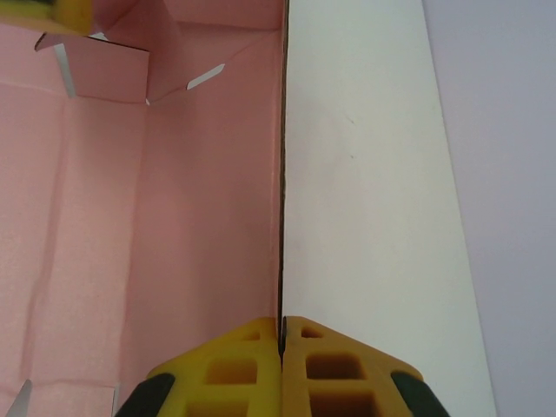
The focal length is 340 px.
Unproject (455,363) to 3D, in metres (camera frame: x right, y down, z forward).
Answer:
(0.250, 0.222, 0.478)

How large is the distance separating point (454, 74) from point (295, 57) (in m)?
0.290

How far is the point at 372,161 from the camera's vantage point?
1.275 feet

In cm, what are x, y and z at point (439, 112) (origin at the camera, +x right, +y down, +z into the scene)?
(23.8, -14.3, 50.4)

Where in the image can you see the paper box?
(208, 174)

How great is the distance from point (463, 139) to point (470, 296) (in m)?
0.240

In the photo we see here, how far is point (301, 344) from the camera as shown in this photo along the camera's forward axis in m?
0.075

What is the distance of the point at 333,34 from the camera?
36.3cm

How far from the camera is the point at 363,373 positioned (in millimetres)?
64

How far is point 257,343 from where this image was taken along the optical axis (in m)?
0.076

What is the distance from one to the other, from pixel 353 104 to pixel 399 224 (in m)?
0.154

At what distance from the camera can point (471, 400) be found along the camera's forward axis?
1.634ft

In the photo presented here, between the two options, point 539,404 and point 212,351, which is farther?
point 539,404

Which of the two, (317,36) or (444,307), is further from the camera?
(444,307)

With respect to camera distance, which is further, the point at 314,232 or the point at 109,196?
the point at 314,232

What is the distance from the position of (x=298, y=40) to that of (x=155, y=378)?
13.09 inches

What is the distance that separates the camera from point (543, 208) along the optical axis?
434 mm

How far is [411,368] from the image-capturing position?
0.066 m
